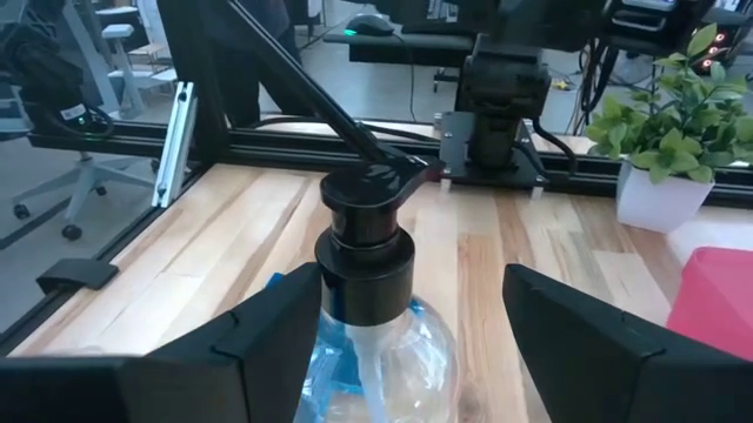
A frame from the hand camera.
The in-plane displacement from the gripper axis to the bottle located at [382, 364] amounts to 0.01 m left and 0.04 m down.
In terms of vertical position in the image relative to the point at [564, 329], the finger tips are further up.
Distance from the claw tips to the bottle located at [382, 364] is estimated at 0.04 m.
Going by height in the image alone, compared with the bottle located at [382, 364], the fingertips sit higher.
